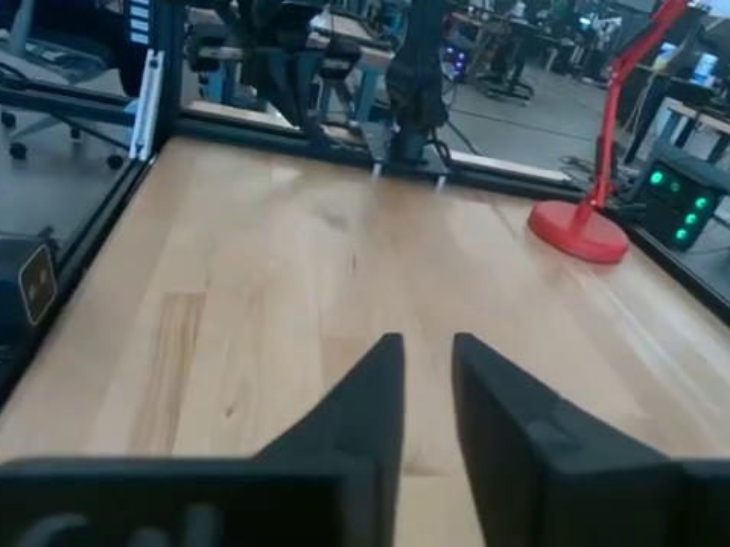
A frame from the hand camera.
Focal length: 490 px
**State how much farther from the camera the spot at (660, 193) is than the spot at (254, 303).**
316.5 cm.

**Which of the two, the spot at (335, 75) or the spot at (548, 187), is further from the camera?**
The spot at (548, 187).

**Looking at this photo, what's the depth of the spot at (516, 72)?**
479.5 cm.

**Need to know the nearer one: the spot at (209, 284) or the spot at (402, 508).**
The spot at (402, 508).

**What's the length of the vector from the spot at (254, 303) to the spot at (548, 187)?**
62.2 cm.

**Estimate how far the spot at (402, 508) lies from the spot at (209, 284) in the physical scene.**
24.8 cm.

